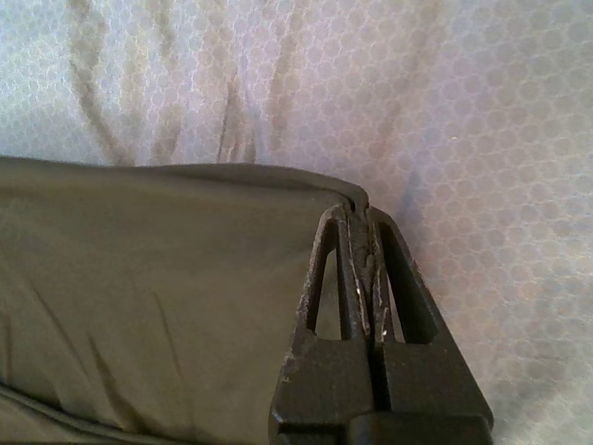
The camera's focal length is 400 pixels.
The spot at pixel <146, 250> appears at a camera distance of 20.9 centimeters.
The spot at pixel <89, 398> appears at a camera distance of 23.6 centimeters.
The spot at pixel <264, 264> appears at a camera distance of 18.5 centimeters.
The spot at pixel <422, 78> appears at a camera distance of 16.9 centimeters.
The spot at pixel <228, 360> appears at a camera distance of 19.8 centimeters.
